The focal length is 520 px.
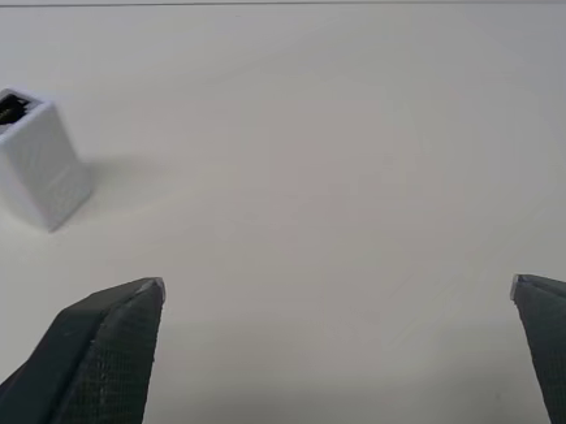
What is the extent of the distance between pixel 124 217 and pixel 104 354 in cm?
10.1

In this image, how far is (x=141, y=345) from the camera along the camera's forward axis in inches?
3.43

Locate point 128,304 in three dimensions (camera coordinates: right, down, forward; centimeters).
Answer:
(-2.5, 1.5, 8.2)

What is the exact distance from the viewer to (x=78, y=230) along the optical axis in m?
0.164

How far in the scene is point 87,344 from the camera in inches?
2.70

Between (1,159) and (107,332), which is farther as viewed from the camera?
(1,159)

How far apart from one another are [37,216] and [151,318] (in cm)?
8.5

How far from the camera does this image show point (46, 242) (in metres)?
0.161

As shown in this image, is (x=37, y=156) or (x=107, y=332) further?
(x=37, y=156)

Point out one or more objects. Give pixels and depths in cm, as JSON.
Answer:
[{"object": "white coupler", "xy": [25, 155], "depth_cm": 14.4}]

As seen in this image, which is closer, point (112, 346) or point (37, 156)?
point (112, 346)

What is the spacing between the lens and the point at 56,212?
0.162 m

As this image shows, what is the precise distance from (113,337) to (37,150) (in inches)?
3.61

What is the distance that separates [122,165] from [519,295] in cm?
13.6

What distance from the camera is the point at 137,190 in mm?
175

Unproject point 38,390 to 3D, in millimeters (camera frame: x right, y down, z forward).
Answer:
(-30, 22, 62)

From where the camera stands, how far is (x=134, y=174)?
179 mm

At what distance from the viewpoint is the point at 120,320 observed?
78mm
